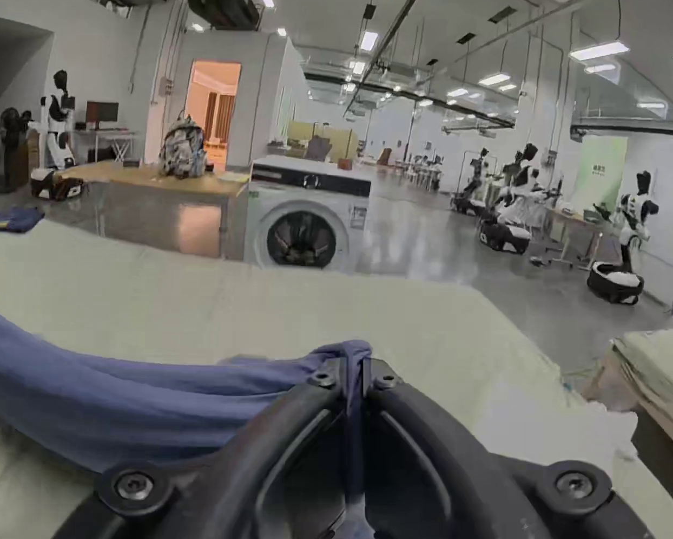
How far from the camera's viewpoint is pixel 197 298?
732 mm

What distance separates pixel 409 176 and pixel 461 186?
130.7cm

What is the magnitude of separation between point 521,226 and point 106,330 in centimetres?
473.2

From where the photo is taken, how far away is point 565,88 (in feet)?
14.952

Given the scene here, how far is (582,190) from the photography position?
149.90 inches

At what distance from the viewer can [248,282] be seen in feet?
2.824

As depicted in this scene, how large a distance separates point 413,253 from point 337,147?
436.8 cm

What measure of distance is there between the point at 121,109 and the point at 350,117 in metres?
5.345

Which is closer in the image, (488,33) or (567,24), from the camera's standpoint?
(567,24)

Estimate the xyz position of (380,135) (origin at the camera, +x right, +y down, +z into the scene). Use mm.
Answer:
(1073, -3305, 7085)

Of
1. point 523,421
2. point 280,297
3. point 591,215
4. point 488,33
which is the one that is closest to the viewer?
point 523,421

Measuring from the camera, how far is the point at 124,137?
13.790 ft

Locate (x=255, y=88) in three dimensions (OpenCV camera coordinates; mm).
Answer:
(-1697, -3594, 5358)

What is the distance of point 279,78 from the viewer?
210.37 inches

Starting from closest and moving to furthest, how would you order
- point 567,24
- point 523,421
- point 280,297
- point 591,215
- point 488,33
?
point 523,421 → point 280,297 → point 591,215 → point 567,24 → point 488,33

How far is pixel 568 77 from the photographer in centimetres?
444.9

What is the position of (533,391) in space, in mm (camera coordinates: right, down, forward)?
(413, 278, 545)

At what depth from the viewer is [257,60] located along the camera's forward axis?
201.13 inches

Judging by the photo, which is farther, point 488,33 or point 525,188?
point 488,33

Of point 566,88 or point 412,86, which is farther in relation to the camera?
point 412,86

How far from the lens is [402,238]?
3.931 meters

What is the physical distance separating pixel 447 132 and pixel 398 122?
1.273 m

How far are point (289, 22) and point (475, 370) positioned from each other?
28.786 ft
